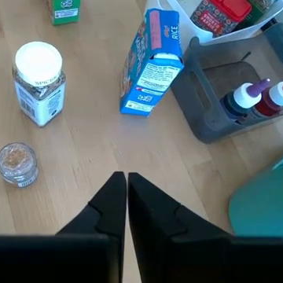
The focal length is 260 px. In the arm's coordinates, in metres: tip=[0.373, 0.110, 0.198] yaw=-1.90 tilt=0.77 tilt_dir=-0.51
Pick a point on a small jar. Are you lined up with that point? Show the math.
Small jar: pixel (17, 163)
Where the gripper would land if lowered straight down: (83, 223)
Error right in the picture ≈ -0.072 m
Error up in the picture ≈ 0.051 m
Picture right, in the arm's axes = (cos(yaw), sin(yaw)) = (cos(-1.90), sin(-1.90)) = (-0.323, -0.946)
Picture up, in the arm's axes = (-sin(yaw), cos(yaw)) = (0.946, -0.323)
Move = error right · picture right + error up · picture up = -0.072 · (-0.323, -0.946) + 0.051 · (0.946, -0.323) = (0.072, 0.052) m
New position = tip + move = (0.373, 0.110) + (0.072, 0.052) = (0.445, 0.162) m
Length of the move = √(0.072² + 0.052²) = 0.089 m
Lined up (within 0.02 m)? 0.089 ≥ 0.02, so no
